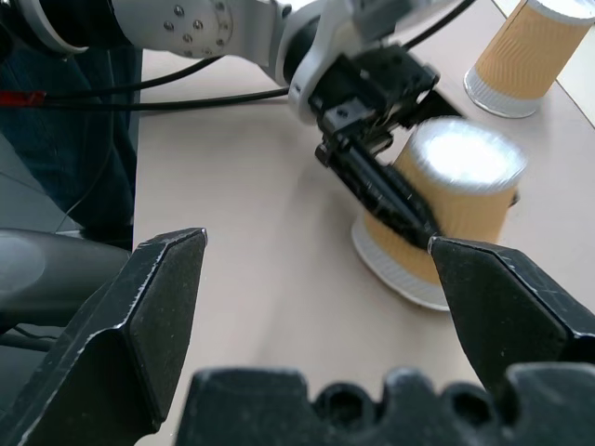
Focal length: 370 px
(1) Depth estimate for the held cup, please. (in millimeters)
Solution: 173 millimeters.
(2) Which is farther away in this picture, point 385,184 or point 277,73?
Solution: Point 277,73.
(3) Which would the camera see as farther away: point 517,107 or point 406,213?
Solution: Point 517,107.
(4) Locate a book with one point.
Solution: There isn't a book in this view.
